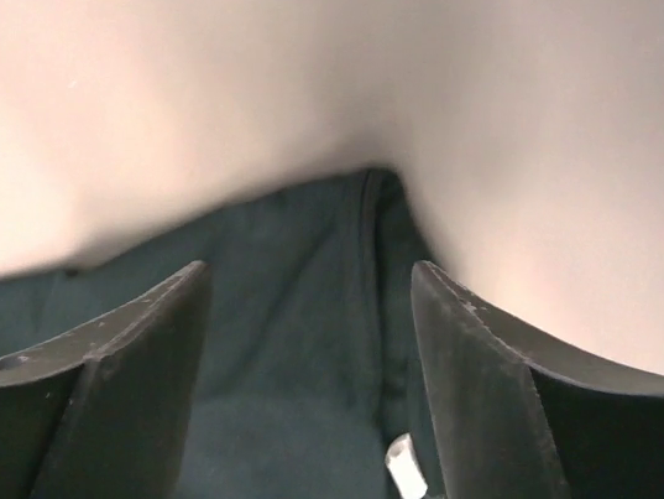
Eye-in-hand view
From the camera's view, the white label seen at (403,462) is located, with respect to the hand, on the right.
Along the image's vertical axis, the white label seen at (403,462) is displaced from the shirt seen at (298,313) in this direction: down.
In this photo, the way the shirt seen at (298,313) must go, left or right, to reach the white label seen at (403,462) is right.
